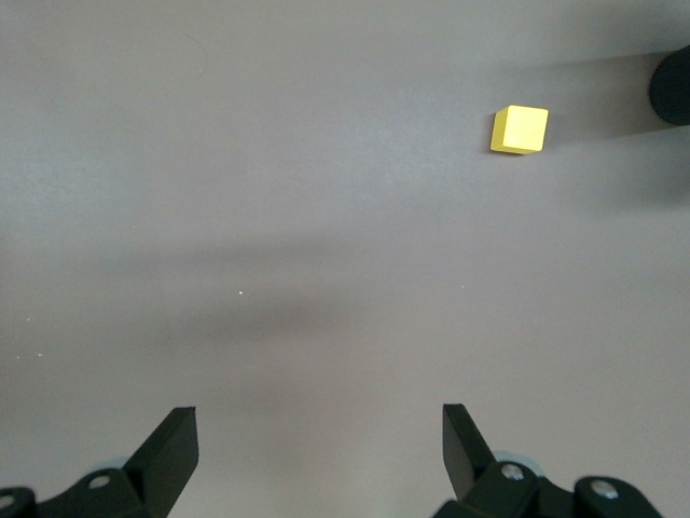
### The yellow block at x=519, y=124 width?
Width-wise, the yellow block at x=519, y=124 comes in at 2.4 inches.

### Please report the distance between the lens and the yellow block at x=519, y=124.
The z-distance from the camera to the yellow block at x=519, y=124 is 19.8 inches.

